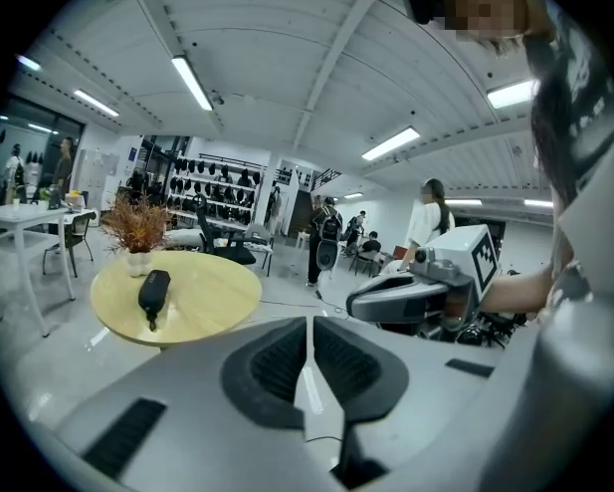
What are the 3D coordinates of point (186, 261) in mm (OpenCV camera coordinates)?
(-529, 69, 559)

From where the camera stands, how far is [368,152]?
2262 millimetres

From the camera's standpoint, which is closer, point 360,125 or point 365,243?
point 360,125

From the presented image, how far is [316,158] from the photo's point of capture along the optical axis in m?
3.487

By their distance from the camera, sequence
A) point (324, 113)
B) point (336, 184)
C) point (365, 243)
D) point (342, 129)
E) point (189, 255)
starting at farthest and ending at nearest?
point (336, 184) → point (365, 243) → point (342, 129) → point (324, 113) → point (189, 255)

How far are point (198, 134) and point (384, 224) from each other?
18.848ft

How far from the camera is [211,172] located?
2.621m

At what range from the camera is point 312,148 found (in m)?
3.332

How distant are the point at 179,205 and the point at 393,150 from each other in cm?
460.0

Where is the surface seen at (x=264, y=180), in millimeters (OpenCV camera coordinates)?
(-1046, -1587, 3410)

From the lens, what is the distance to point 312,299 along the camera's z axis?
6.804 ft

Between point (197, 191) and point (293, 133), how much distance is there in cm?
238.2

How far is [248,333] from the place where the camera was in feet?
0.244

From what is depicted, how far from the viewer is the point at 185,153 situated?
11.582ft

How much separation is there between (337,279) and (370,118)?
3.010m

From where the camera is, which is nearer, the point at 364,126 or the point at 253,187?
the point at 364,126

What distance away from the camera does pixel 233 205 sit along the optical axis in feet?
9.458

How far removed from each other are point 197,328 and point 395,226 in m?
4.535

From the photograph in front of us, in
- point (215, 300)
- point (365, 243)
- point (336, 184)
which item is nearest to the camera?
point (215, 300)

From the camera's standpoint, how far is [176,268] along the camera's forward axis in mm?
477

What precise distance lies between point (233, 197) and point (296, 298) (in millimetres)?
2386

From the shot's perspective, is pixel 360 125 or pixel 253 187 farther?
pixel 253 187

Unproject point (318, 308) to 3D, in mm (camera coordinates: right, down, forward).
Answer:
(154, 817, 1880)
